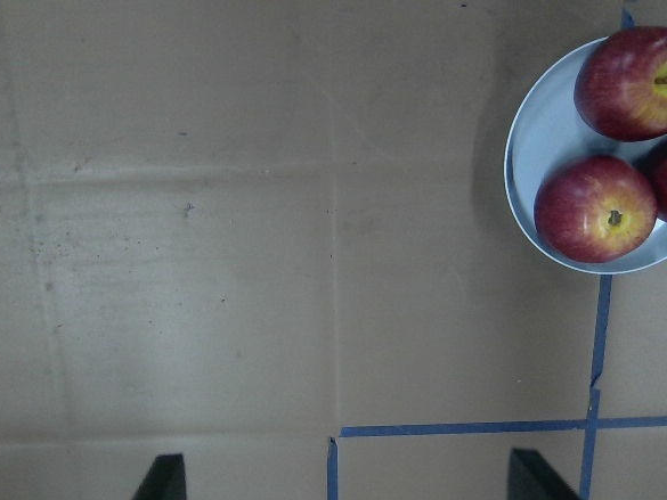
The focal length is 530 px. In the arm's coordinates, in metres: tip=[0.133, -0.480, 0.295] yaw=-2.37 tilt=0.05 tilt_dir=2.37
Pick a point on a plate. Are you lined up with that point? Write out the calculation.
Plate: at (548, 136)
Spot straight below the gripper: (320, 289)
Error right in the picture: about 0.182 m
Error up in the picture: about 0.123 m
Picture right, in the arm's axes = (cos(yaw), sin(yaw)) = (cos(-2.37), sin(-2.37)) = (-0.717, -0.697)
Picture up, in the arm's axes = (-sin(yaw), cos(yaw)) = (0.697, -0.717)
Move = error right * picture right + error up * picture up = 0.182 * (-0.717, -0.697) + 0.123 * (0.697, -0.717) = (-0.045, -0.215) m
Target = tip + move = (0.133, -0.480) + (-0.045, -0.215) = (0.088, -0.695) m
Distance to move = sqrt((-0.045)^2 + (-0.215)^2) = 0.220 m
Lined up (within 0.02 m)? 0.220 >= 0.02, so no
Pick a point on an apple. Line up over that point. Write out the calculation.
Apple: at (596, 204)
Spot straight below the gripper: (320, 289)
Error right in the picture: about 0.191 m
Error up in the picture: about 0.071 m
Picture right, in the arm's axes = (cos(yaw), sin(yaw)) = (cos(-2.37), sin(-2.37)) = (-0.717, -0.697)
Picture up, in the arm's axes = (-sin(yaw), cos(yaw)) = (0.697, -0.717)
Move = error right * picture right + error up * picture up = 0.191 * (-0.717, -0.697) + 0.071 * (0.697, -0.717) = (-0.087, -0.184) m
Target = tip + move = (0.133, -0.480) + (-0.087, -0.184) = (0.046, -0.664) m
Distance to move = sqrt((-0.087)^2 + (-0.184)^2) = 0.204 m
Lined up to begin with (within 0.02 m)? 0.204 >= 0.02, so no
